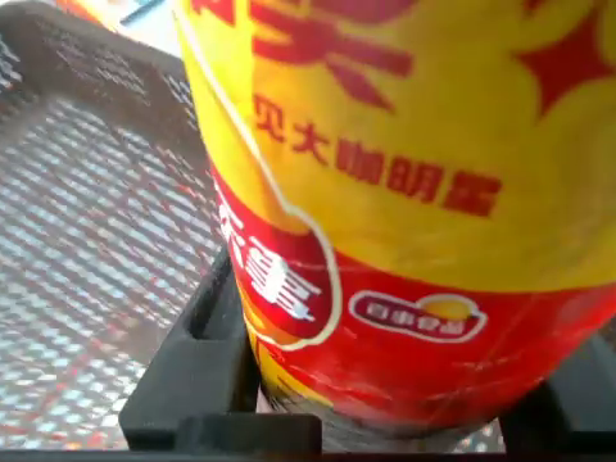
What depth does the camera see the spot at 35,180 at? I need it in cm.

35.6cm

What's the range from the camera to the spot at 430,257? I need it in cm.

4.6cm

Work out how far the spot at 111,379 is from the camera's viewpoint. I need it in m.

0.294m

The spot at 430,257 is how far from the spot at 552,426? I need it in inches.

1.9in

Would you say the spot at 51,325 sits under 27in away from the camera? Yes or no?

Yes

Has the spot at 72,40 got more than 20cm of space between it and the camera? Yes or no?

Yes

